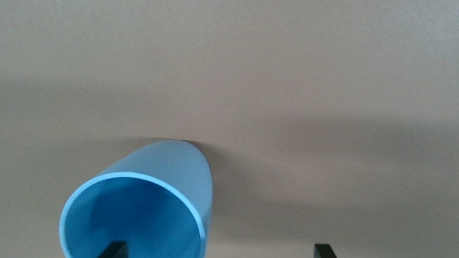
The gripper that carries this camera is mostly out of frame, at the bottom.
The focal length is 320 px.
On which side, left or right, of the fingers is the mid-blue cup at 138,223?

Left.

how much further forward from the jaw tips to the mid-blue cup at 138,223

Approximately 6.4 centimetres.

